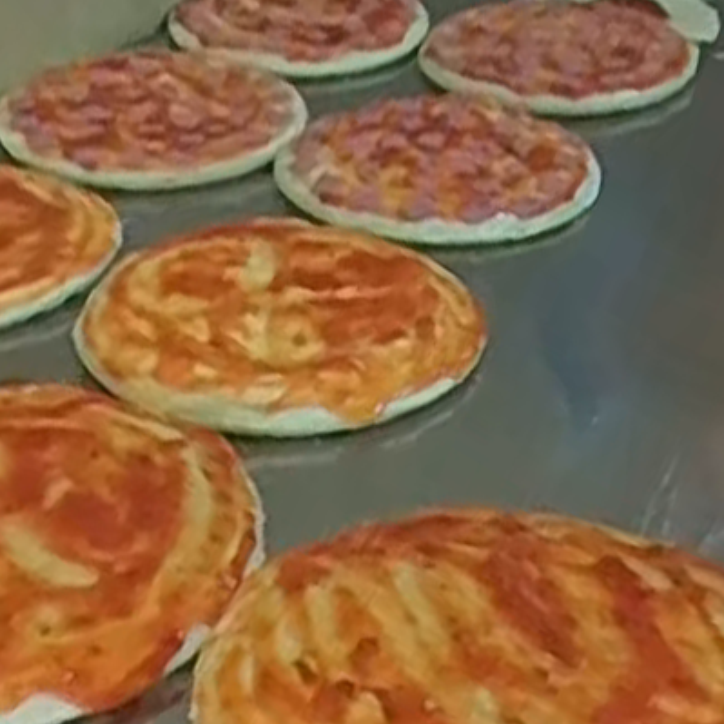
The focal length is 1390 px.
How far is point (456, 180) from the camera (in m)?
0.85
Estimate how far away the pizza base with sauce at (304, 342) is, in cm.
69.3
